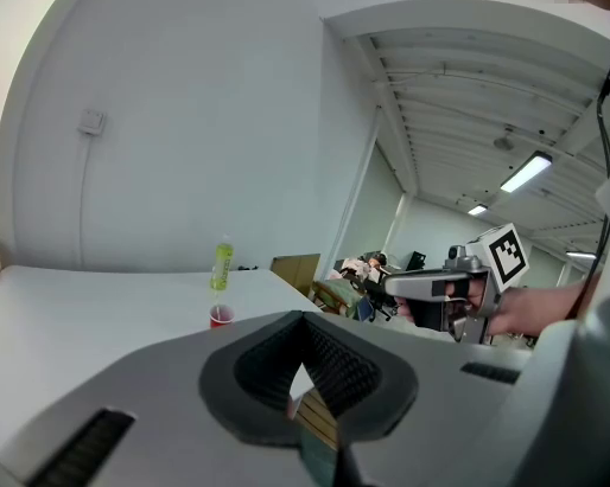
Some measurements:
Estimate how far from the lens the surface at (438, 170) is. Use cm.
approx. 287.7 centimetres
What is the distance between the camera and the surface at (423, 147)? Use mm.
approx. 2355 millimetres
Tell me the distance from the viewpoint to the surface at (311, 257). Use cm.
approx. 155.6 centimetres
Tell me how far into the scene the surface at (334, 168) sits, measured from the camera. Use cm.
approx. 136.4 centimetres
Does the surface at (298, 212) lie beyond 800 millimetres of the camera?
yes
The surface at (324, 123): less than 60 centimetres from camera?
no
